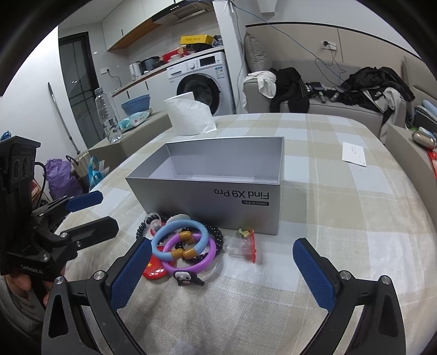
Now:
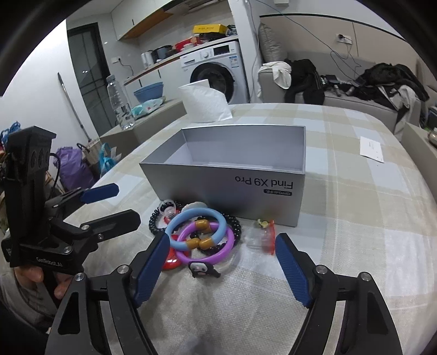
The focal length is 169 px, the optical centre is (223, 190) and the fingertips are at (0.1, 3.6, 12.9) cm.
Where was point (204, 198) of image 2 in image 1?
[187, 210]
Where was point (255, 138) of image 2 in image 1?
[236, 151]
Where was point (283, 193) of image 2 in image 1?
[261, 203]
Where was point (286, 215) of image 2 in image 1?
[266, 224]
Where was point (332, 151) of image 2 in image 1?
[314, 159]
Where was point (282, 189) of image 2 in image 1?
[259, 199]
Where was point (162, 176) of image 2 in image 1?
[147, 190]
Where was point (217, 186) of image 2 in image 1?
[198, 199]
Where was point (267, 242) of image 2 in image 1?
[248, 250]
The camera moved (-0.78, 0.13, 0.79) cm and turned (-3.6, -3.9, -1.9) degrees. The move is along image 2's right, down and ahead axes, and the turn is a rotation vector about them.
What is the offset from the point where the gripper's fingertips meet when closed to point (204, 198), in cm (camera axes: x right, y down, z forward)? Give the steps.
Match in image 1: (187, 210)
Lens distortion: small
Without the rotation = (187, 210) rotated by (3.6, 3.9, 1.9) degrees = (199, 198)
Disparity in x = 199 - 204 = -5 px, too small to triangulate
Depth by eye: about 17.7 cm
Right of the camera = (x - centre x) * depth / focal length = (204 - 223) * 17.7 / 169 = -2.0 cm
Down from the camera = (y - centre y) * depth / focal length = (198 - 190) * 17.7 / 169 = 0.8 cm
Offset = (right, down, depth) - fingertips = (-2.0, 0.8, 17.7) - (0.1, 3.6, 12.9) = (-2.1, -2.8, 4.8) cm
Would the fingertips close on that exact spot? no
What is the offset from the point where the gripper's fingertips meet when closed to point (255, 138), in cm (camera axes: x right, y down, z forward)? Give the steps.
Match in image 1: (236, 151)
Lens distortion: small
Without the rotation = (236, 151) rotated by (3.6, 3.9, 1.9) degrees = (249, 140)
Disparity in x = 249 - 255 = -6 px, too small to triangulate
Depth by eye: about 21.1 cm
Right of the camera: about 4.2 cm
Down from the camera: about -6.7 cm
Offset = (right, down, depth) - fingertips = (4.2, -6.7, 21.1) - (0.1, 3.6, 12.9) = (4.1, -10.3, 8.2) cm
Would the fingertips close on that exact spot? no
